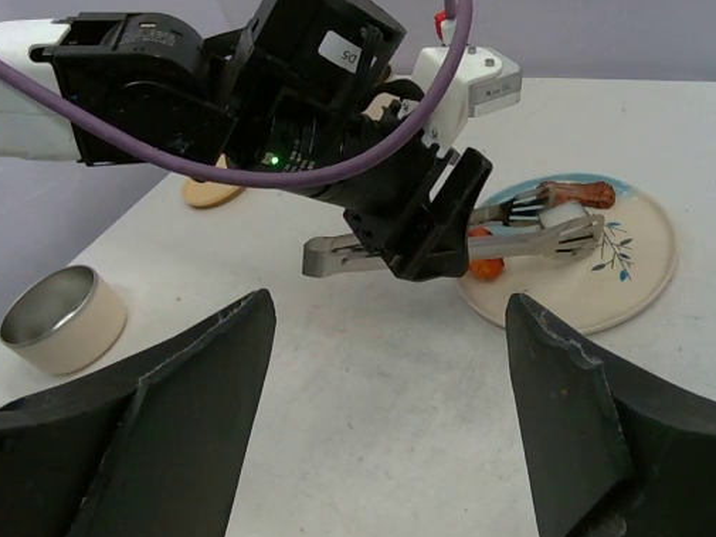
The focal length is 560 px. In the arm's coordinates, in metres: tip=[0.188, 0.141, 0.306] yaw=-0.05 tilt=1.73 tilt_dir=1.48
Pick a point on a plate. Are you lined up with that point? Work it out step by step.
Plate: pixel (596, 292)
Spot straight below the gripper: below the picture
Offset right in the picture ≈ 0.087 m
Offset up in the picture ≈ 0.236 m
Picture right, in the arm's axes = (cos(yaw), sin(yaw)) = (cos(-0.05), sin(-0.05)) = (0.999, -0.050)
Picture up, in the arm's axes = (-sin(yaw), cos(yaw)) = (0.050, 0.999)
Move = offset right * picture right + offset up * picture up = 0.087 * (0.999, -0.050) + 0.236 * (0.050, 0.999) = (0.099, 0.231) m
Target = tip + move = (0.188, 0.141) + (0.099, 0.231) = (0.287, 0.372) m
Distance to move = sqrt(0.099^2 + 0.231^2) = 0.251 m
Lined up (within 0.02 m)? 0.251 >= 0.02, so no
